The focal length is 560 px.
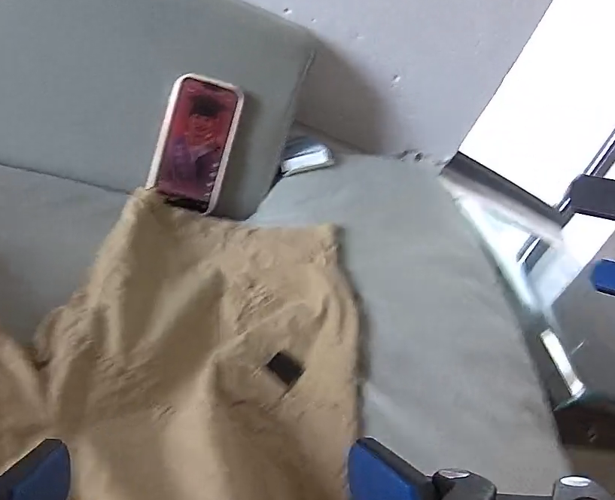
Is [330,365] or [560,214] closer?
[330,365]

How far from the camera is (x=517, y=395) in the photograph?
1.787 feet

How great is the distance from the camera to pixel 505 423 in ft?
1.65

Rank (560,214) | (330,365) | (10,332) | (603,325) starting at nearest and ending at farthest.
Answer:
(10,332) → (330,365) → (603,325) → (560,214)

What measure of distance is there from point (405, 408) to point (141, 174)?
0.41 meters

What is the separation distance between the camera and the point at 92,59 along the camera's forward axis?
0.59 meters

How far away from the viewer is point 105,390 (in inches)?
15.00

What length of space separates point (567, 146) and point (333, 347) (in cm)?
93.8

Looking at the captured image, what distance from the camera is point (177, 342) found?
0.46 meters

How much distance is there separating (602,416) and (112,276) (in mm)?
817

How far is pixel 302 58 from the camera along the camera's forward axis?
0.70m

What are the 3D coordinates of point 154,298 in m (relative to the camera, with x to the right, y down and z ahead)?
(-0.140, 0.044, 0.498)

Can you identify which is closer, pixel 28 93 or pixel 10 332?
pixel 10 332

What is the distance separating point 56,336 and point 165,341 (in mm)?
93

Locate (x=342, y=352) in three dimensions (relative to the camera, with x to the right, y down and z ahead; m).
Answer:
(0.033, 0.094, 0.512)

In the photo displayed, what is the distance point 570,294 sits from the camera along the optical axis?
1061mm

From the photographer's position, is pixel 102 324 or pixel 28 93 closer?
pixel 102 324

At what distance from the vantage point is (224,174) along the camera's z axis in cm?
69.1

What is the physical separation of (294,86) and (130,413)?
47.6 cm

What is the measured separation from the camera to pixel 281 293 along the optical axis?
0.56m

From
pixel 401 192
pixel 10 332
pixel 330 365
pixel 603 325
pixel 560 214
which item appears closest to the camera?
pixel 10 332

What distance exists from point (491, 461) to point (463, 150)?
0.78 metres

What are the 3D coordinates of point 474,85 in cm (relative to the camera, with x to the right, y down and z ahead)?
(29.1, -28.3, 90.1)
